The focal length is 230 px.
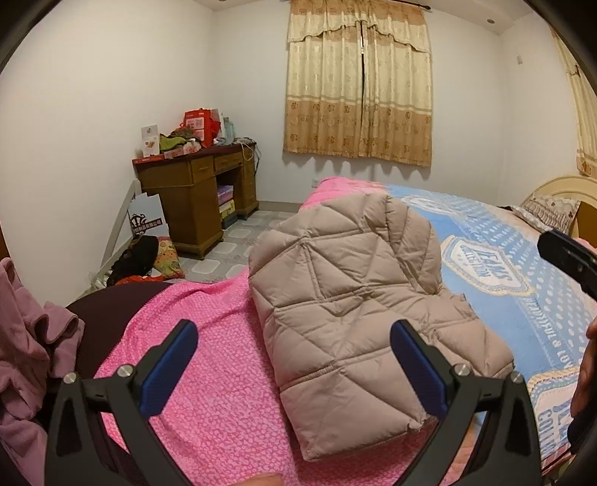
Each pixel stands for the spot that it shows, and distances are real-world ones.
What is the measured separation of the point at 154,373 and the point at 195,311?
1.013ft

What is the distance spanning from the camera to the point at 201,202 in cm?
152.5

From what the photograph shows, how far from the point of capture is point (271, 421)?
20.1cm

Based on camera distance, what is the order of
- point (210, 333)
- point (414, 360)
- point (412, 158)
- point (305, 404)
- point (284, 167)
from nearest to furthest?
point (414, 360) → point (305, 404) → point (210, 333) → point (412, 158) → point (284, 167)

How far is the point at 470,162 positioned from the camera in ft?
5.94

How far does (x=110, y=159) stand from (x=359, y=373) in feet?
6.06

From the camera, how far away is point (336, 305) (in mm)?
242

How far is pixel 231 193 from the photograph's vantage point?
2051mm

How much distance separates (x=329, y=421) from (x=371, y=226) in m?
0.24

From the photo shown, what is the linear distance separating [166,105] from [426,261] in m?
2.23

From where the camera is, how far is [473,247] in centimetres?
56.2

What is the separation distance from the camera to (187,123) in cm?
175.5

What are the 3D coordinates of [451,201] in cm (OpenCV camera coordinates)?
(90.0, -25.3, 112.1)

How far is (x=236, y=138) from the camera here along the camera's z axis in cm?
217.1

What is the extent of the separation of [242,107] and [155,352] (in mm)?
2609

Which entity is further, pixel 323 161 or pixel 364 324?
pixel 323 161

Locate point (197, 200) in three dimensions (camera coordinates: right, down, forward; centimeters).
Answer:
(-70.0, -30.0, 147.9)

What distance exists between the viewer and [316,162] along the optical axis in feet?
7.38

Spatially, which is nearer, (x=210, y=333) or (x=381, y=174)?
(x=210, y=333)

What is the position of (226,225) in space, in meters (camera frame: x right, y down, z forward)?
(-0.672, -0.167, 2.068)

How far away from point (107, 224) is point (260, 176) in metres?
1.65

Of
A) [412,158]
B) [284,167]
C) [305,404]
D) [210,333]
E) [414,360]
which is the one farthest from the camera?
[284,167]

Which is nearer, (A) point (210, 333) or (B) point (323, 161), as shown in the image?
(A) point (210, 333)
